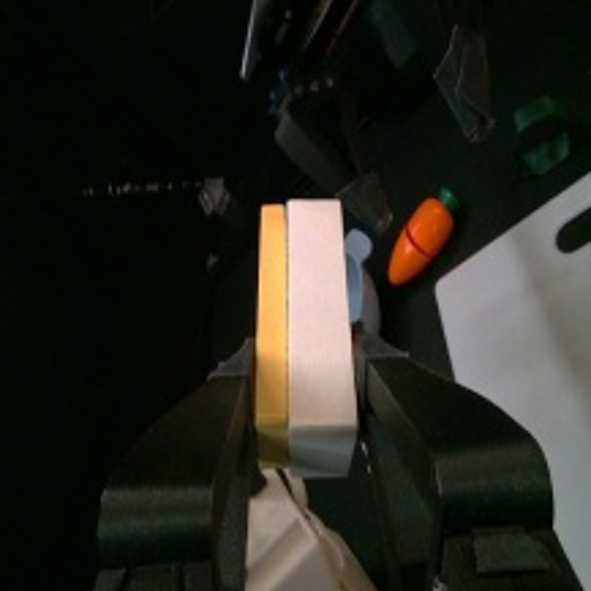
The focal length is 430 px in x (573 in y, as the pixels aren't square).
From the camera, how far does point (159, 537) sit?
69mm

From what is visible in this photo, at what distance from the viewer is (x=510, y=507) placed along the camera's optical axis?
72 mm

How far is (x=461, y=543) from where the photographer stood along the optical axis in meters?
0.072

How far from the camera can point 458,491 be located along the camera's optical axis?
2.83 inches

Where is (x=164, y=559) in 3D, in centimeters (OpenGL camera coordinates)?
(-2.1, -3.2, -7.0)

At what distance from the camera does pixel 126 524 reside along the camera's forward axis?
7.0cm

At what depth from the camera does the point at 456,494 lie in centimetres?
7.2

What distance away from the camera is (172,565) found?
0.070m

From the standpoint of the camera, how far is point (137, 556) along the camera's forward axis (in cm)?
6.9

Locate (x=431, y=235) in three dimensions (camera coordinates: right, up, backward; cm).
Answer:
(12.5, 4.1, -39.2)

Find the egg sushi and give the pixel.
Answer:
(306, 330)
